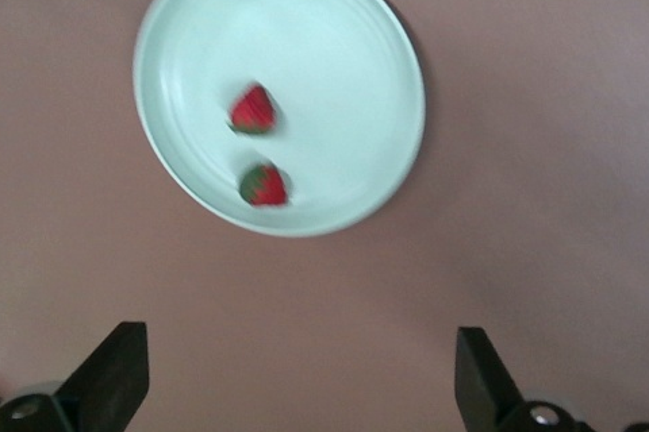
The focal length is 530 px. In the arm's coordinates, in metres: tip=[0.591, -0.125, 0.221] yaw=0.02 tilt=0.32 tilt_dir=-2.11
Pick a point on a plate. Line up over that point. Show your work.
Plate: at (275, 16)
Going straight down, the gripper lands at: (373, 139)
Gap right in the image: about -0.067 m
Gap up in the image: about 0.082 m
Image right, in the arm's axes = (cos(yaw), sin(yaw)) = (cos(0.02), sin(0.02)) = (1.000, 0.020)
Image up, in the arm's axes = (-sin(yaw), cos(yaw)) = (-0.020, 1.000)
Move = gap right * image right + gap up * image up = -0.067 * (1.000, 0.020) + 0.082 * (-0.020, 1.000) = (-0.069, 0.081) m
Target = tip + move = (0.591, -0.125) + (-0.069, 0.081) = (0.522, -0.044) m
Distance to move = sqrt((-0.069)^2 + 0.081^2) = 0.106 m
Lined up to begin with (within 0.02 m)? 0.106 >= 0.02, so no
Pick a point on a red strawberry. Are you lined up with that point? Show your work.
Red strawberry: at (264, 189)
Going straight down, the gripper lands at: (373, 139)
Gap right in the image: about -0.076 m
Gap up in the image: about -0.034 m
Image right, in the arm's axes = (cos(yaw), sin(yaw)) = (cos(0.02), sin(0.02)) = (1.000, 0.020)
Image up, in the arm's axes = (-sin(yaw), cos(yaw)) = (-0.020, 1.000)
Move = gap right * image right + gap up * image up = -0.076 * (1.000, 0.020) + (-0.034) * (-0.020, 1.000) = (-0.075, -0.036) m
Target = tip + move = (0.591, -0.125) + (-0.075, -0.036) = (0.516, -0.161) m
Distance to move = sqrt((-0.075)^2 + (-0.036)^2) = 0.083 m
Lined up (within 0.02 m)? 0.083 >= 0.02, so no
